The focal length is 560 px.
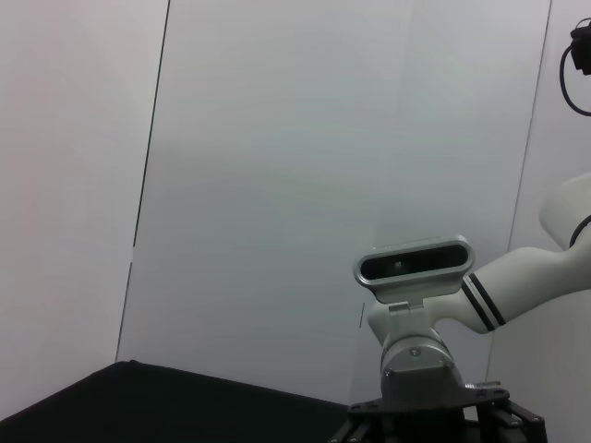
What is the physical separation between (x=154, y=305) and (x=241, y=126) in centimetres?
31.5

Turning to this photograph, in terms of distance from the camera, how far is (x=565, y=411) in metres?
0.88

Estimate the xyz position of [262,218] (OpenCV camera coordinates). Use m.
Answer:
(-0.042, -0.009, 0.885)

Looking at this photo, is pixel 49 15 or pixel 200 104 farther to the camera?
pixel 200 104

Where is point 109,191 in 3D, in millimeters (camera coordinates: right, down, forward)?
(-251, -45, 790)

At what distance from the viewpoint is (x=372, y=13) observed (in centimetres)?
85.6

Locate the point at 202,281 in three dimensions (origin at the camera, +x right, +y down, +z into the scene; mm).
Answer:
(-138, 93, 896)

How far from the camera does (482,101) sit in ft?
2.92

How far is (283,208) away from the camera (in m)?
0.88

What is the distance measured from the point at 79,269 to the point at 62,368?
131 millimetres

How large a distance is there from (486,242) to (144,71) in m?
0.59

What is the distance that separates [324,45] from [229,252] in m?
0.35

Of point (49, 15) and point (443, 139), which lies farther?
point (443, 139)

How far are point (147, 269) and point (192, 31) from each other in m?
0.38

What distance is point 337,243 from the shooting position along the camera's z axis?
0.89m

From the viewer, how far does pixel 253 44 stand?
0.86 m

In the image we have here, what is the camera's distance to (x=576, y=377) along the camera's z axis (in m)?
0.88

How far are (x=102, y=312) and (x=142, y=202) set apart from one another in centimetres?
17.9

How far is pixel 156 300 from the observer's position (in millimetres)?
899

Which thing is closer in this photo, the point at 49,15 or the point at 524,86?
the point at 49,15

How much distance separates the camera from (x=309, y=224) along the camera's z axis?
884 millimetres
